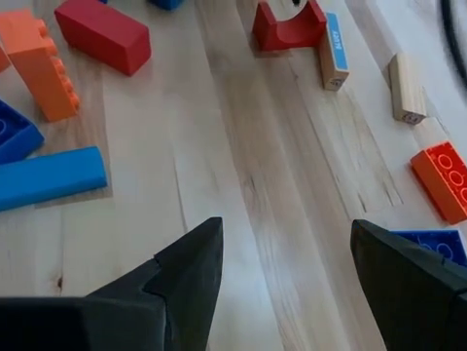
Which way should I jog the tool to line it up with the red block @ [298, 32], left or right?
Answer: right
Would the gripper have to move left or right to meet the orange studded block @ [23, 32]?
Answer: left
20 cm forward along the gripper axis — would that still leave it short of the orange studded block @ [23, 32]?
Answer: no
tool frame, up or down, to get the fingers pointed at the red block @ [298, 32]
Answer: up
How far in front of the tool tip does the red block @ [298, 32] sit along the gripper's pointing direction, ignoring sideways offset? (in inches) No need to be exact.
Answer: 9
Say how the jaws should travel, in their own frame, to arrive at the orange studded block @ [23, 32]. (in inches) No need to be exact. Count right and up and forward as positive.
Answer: -6, 3, 4
